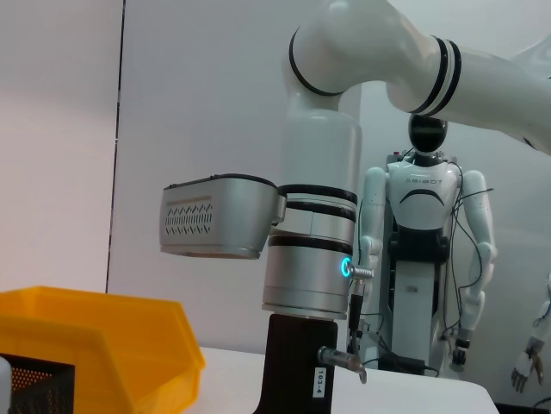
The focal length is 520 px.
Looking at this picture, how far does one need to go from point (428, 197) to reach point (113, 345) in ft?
6.020

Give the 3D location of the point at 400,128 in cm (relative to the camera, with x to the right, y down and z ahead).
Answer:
(61.8, -37.8, 248.2)

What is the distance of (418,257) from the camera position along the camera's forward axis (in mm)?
2299

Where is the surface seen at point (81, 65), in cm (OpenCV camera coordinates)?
(-27.5, -21.0, 77.2)

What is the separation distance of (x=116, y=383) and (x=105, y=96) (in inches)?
20.99

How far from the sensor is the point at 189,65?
84.7cm

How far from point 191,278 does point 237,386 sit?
9.25 inches

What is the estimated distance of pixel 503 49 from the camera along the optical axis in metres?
2.398

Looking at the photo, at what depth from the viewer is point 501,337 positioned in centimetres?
241.4

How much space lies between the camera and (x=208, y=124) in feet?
2.763

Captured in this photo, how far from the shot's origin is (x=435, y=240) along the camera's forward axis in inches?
88.97

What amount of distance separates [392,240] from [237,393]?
1797 millimetres

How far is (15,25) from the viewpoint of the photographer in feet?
2.118

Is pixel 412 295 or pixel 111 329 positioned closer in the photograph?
pixel 111 329

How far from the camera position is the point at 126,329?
0.565 metres

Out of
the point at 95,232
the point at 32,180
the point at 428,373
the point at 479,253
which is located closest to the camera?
the point at 32,180

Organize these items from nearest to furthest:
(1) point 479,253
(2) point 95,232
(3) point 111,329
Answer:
1. (3) point 111,329
2. (2) point 95,232
3. (1) point 479,253

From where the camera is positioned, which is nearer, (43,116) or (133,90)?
(43,116)

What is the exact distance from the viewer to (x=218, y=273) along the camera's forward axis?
2.755 ft

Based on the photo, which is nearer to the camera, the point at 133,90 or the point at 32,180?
the point at 32,180

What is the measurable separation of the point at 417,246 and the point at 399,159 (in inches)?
15.63

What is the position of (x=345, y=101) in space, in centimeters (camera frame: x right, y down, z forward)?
(11.6, -16.5, 80.4)

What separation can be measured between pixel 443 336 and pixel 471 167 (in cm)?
77.6
